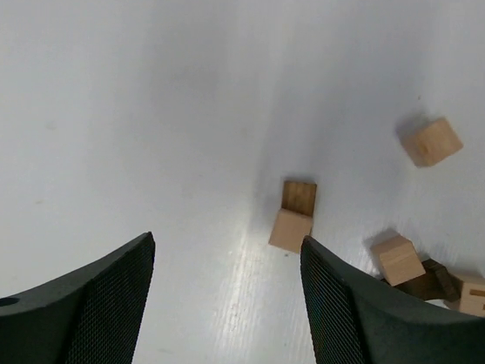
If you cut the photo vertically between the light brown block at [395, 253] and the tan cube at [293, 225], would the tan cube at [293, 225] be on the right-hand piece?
no
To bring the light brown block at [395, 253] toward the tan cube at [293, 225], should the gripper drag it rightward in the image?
no
